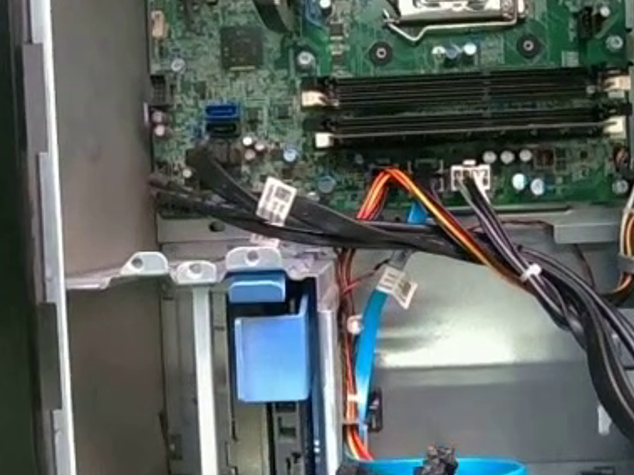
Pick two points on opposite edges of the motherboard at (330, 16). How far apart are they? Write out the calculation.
True size ≈ 24.1 cm
Endpoints: (150, 16), (624, 16)
Size in the image = 624 - 150 = 474 px
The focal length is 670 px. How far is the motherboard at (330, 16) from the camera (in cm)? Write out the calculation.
Distance = focal length · true size / size in the image = 670 · 24.1 / 474 = 34.1 cm
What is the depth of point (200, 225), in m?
0.351
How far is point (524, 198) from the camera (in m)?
0.335
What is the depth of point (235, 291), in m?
0.198
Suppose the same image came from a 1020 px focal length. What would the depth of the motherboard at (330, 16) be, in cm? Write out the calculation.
Distance = focal length · true size / size in the image = 1020 · 24.1 / 474 = 51.9 cm
